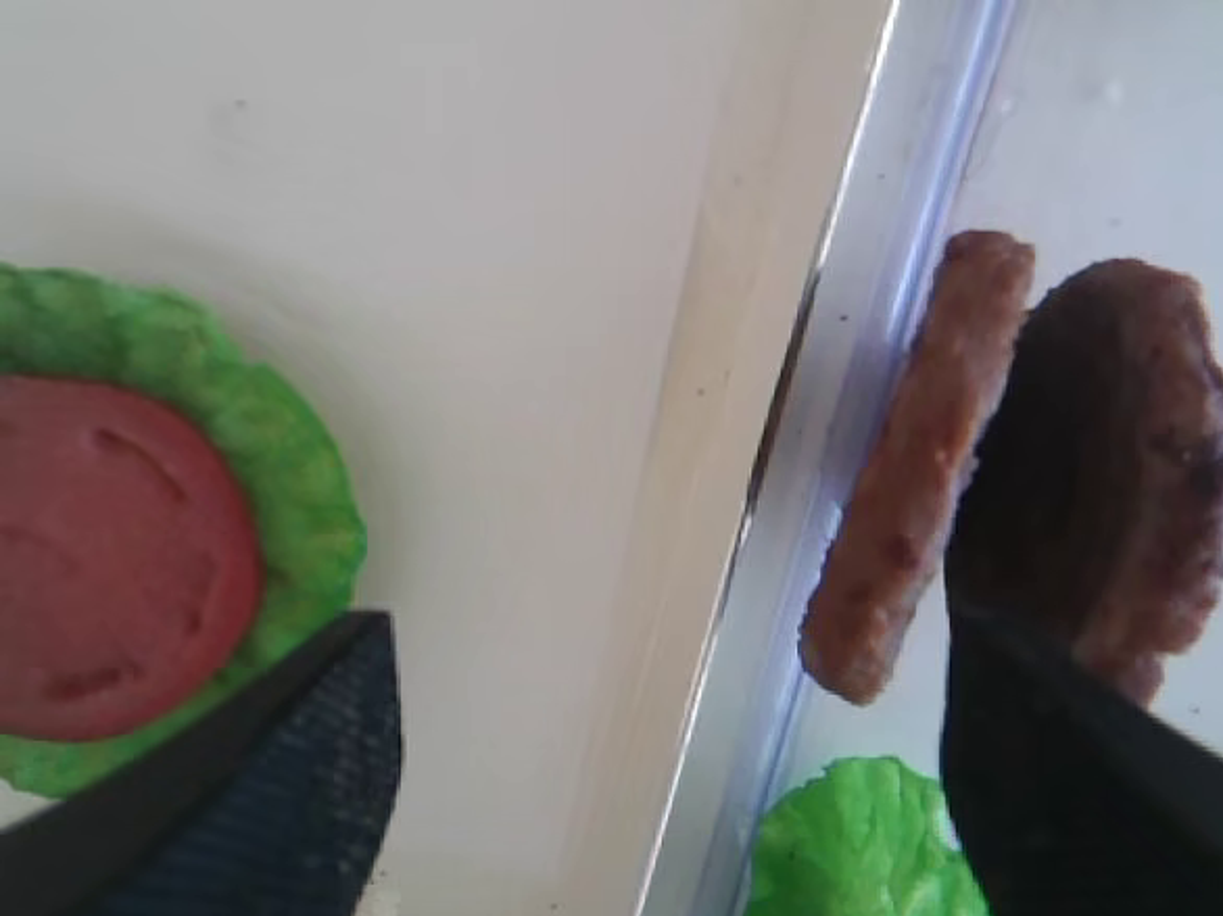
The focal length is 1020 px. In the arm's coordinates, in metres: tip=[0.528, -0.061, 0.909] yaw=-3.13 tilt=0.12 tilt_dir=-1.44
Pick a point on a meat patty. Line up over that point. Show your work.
Meat patty: at (883, 553)
Where the gripper would land: (674, 437)
Gap right in the image ≈ 0.032 m
Gap up in the image ≈ 0.005 m, ignoring height (the point only appears below the landing spot because of the viewpoint)
Image right, in the arm's axes = (cos(yaw), sin(yaw)) = (cos(-3.13), sin(-3.13)) = (-1.000, -0.012)
Image up, in the arm's axes = (-sin(yaw), cos(yaw)) = (0.012, -1.000)
Move = gap right × image right + gap up × image up = 0.032 × (-1.000, -0.012) + 0.005 × (0.012, -1.000) = (-0.032, -0.005) m
Goal = tip + move = (0.528, -0.061) + (-0.032, -0.005) = (0.496, -0.066) m
Distance to move = √((-0.032)² + (-0.005)²) = 0.032 m
Already lined up (within 0.02 m)? 0.032 ≥ 0.02, so no
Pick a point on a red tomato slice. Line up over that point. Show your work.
Red tomato slice: at (132, 564)
Where the gripper would land: (674, 437)
Gap right in the image ≈ -0.114 m
Gap up in the image ≈ -0.022 m
Image right, in the arm's axes = (cos(yaw), sin(yaw)) = (cos(-3.13), sin(-3.13)) = (-1.000, -0.012)
Image up, in the arm's axes = (-sin(yaw), cos(yaw)) = (0.012, -1.000)
Move = gap right × image right + gap up × image up = -0.114 × (-1.000, -0.012) + (-0.022) × (0.012, -1.000) = (0.114, 0.023) m
Goal = tip + move = (0.528, -0.061) + (0.114, 0.023) = (0.642, -0.038) m
Distance to move = √(0.114² + 0.023²) = 0.116 m
Already lined up (within 0.02 m)? 0.116 ≥ 0.02, so no
